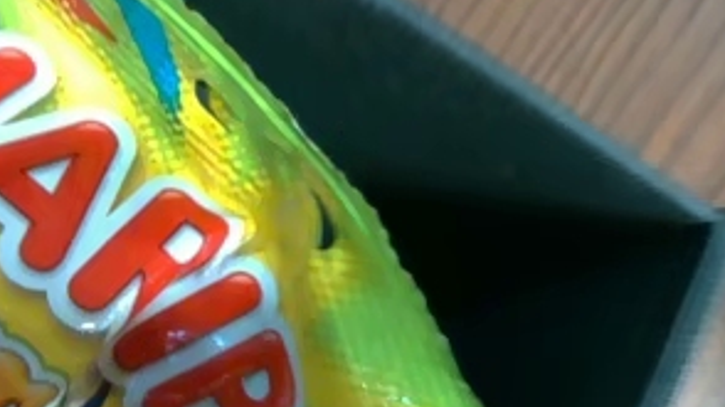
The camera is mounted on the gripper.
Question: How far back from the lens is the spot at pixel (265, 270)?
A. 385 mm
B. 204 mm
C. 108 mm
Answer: C.

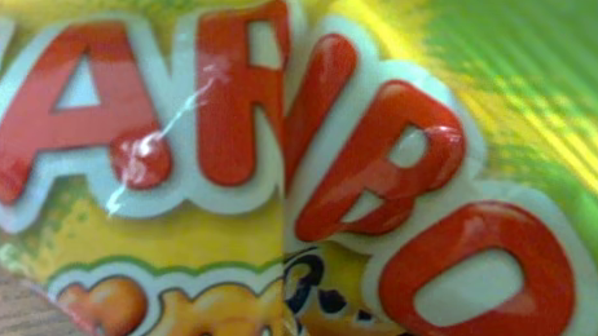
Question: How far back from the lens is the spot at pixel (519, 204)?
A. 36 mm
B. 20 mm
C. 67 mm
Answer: C.

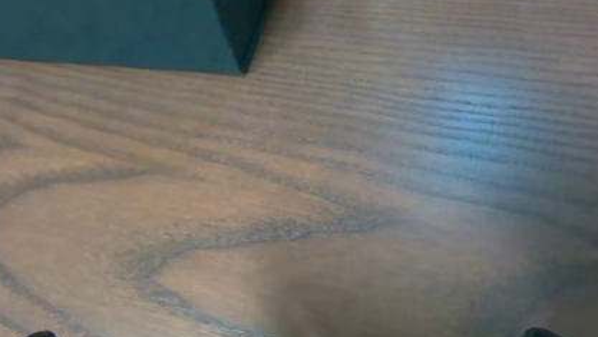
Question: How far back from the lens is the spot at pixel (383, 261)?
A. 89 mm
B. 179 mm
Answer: B.

